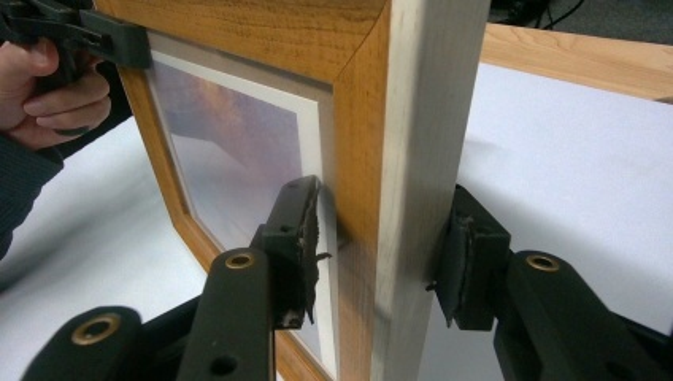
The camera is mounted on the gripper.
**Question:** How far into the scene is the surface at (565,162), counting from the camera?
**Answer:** Roughly 0.231 m.

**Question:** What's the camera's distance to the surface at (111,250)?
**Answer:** Estimated at 0.331 m.

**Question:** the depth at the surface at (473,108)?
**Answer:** About 0.294 m.

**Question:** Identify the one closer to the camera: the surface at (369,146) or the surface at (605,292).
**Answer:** Closer: the surface at (369,146)

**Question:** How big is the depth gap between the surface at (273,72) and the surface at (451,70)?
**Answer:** That's about 0.043 m.

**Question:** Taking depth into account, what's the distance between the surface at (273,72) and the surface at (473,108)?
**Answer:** Straight line: 0.233 m.

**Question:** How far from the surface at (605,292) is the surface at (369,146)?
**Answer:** Close to 0.177 m.

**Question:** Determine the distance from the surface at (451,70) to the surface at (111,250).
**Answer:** The distance is about 0.365 m.

